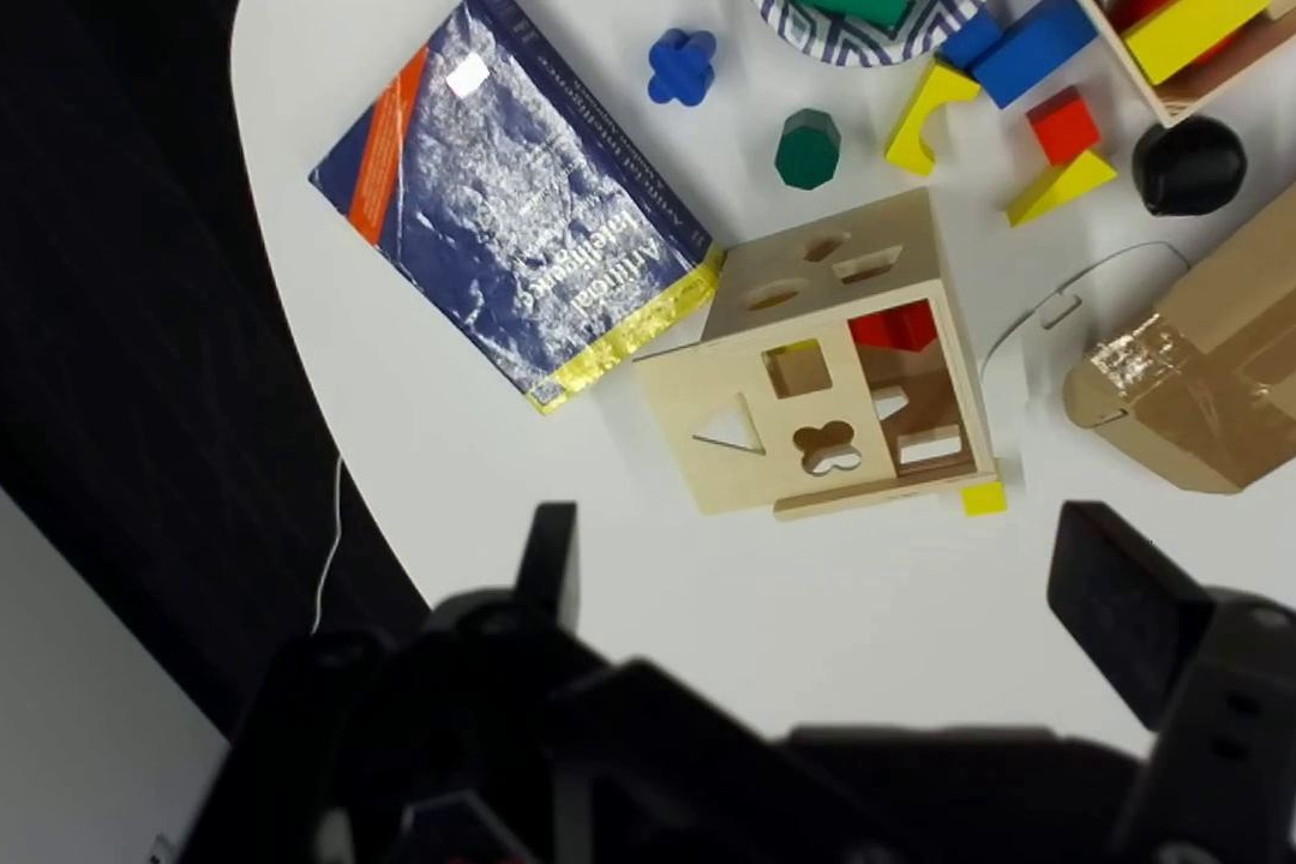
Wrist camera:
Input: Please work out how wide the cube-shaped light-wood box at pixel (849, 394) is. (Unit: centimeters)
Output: 19.2
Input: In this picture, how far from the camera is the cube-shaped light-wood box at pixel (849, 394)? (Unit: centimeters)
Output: 52.8
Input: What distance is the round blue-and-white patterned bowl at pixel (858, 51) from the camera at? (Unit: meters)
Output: 0.508
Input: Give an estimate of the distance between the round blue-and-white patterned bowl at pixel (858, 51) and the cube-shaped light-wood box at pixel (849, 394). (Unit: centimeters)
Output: 19.8
